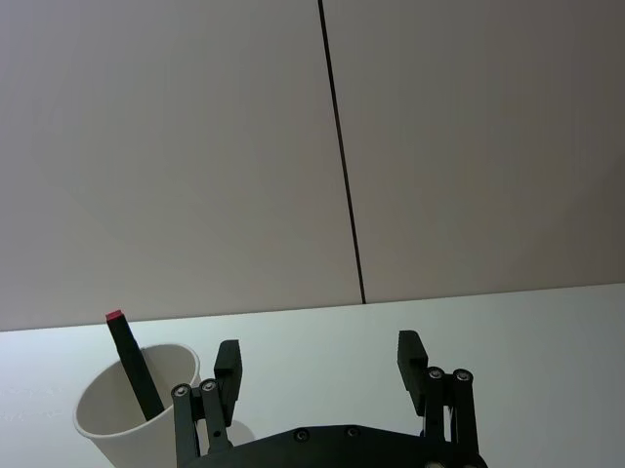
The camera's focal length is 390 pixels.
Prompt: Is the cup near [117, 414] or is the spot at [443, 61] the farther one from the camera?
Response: The spot at [443, 61]

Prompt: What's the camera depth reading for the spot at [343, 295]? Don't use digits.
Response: Twenty inches

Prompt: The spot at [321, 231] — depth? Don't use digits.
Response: Nineteen inches

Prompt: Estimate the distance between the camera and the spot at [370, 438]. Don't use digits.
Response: Four inches

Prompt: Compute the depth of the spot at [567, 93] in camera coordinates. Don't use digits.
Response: Fifteen inches

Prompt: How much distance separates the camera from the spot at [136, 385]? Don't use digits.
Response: Twelve inches

